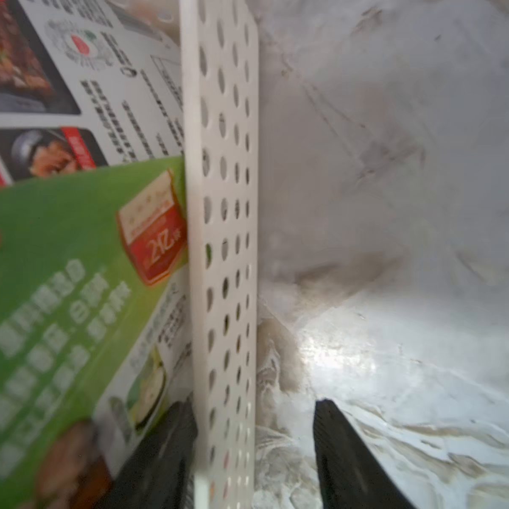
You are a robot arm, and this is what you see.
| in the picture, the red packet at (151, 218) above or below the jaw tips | Above. |
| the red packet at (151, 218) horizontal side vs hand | Left. |
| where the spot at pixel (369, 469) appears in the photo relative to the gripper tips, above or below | Below. |
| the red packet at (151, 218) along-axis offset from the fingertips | 1 cm. |
